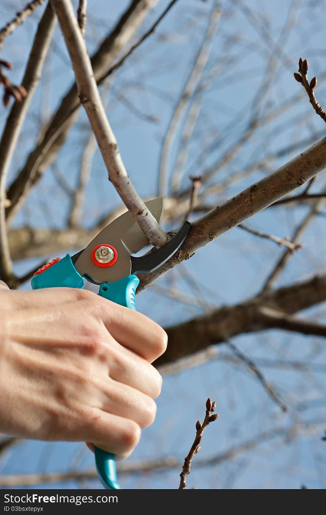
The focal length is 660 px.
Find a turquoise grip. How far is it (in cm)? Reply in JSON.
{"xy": [109, 293], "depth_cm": 38.8}
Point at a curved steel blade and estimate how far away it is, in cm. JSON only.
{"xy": [160, 253], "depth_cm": 39.6}
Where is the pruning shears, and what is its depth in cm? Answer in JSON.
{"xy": [112, 279], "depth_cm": 39.8}
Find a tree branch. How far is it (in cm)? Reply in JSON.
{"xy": [197, 441], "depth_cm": 39.0}
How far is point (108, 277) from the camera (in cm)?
39.9
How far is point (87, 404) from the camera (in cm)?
33.0
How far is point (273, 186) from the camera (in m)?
0.379
